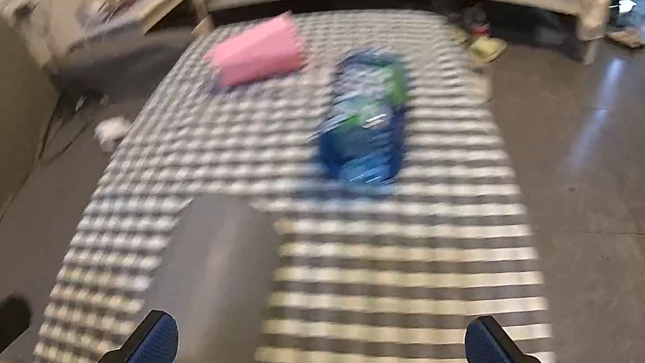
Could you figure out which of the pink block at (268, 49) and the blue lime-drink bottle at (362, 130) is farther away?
the pink block
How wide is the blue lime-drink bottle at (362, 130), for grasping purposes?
0.055 m
